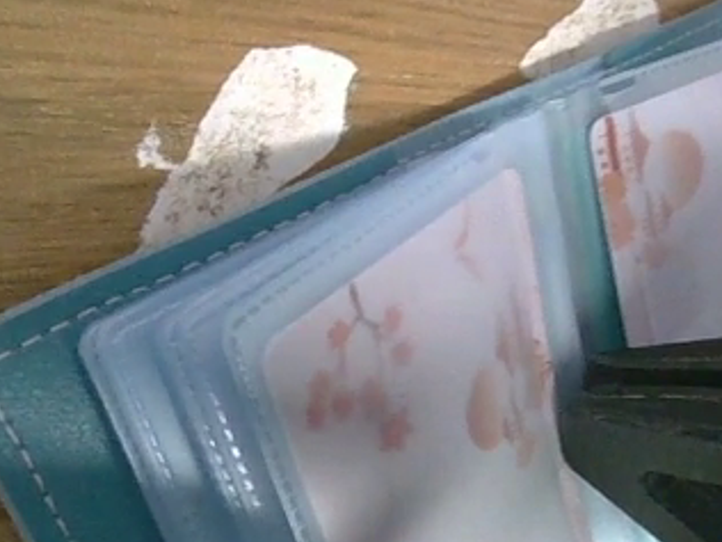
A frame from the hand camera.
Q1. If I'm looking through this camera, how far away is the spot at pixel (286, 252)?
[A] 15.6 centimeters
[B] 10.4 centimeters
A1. [B]

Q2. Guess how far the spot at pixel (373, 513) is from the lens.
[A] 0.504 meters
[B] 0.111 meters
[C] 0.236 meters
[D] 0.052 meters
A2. [B]

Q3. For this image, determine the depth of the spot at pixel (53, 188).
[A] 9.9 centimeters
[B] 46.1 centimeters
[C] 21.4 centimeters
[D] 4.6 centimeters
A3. [A]

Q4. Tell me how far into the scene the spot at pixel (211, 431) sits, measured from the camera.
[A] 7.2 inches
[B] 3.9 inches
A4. [B]

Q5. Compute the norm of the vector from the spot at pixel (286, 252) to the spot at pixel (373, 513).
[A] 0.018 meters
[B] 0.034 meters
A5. [B]

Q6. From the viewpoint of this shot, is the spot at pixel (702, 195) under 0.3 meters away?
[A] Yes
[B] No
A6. [A]

